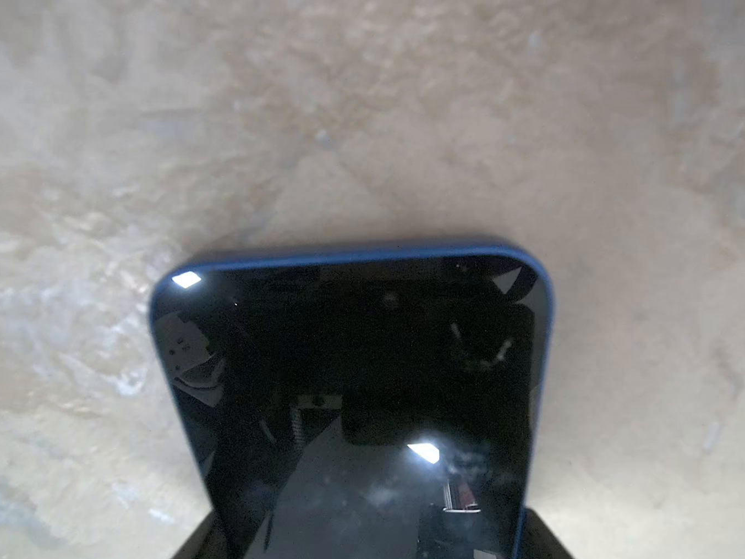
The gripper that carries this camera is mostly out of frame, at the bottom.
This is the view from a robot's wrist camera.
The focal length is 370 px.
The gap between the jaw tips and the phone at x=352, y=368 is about 5 cm.
